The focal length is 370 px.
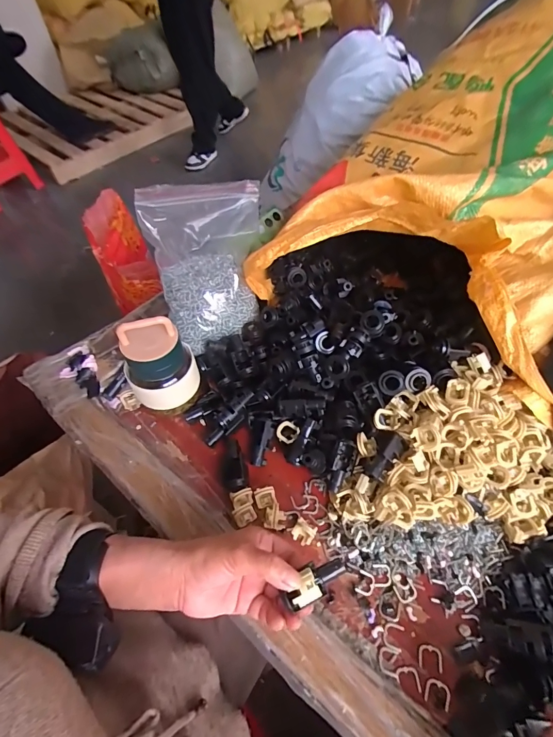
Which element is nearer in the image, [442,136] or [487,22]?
[442,136]

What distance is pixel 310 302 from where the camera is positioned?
46.5 centimetres

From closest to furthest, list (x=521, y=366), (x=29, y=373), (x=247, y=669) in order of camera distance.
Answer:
(x=521, y=366)
(x=247, y=669)
(x=29, y=373)

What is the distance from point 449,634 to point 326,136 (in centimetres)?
104.0

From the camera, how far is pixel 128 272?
729mm

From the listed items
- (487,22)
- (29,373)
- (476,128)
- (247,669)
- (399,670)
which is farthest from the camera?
(487,22)

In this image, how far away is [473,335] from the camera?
42.1 cm

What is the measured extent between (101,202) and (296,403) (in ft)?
2.196

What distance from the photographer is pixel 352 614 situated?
333 mm

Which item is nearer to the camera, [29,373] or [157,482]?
[157,482]

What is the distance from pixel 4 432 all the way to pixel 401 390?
84.7 centimetres

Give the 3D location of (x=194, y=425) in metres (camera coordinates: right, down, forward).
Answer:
(-0.101, 0.070, 0.447)

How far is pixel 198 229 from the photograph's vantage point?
0.488 meters

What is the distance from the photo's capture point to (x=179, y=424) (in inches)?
17.67

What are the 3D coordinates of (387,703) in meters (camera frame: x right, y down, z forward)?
(0.087, 0.263, 0.287)

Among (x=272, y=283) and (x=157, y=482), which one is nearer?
(x=157, y=482)

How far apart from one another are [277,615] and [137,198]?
1.390 ft

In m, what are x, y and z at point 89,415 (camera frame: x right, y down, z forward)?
(-0.224, 0.056, 0.437)

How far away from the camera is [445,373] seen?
38.2cm

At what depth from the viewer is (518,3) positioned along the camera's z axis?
0.593 metres

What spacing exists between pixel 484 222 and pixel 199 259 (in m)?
0.330

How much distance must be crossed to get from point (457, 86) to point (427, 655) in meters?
0.749

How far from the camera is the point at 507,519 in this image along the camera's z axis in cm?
35.0
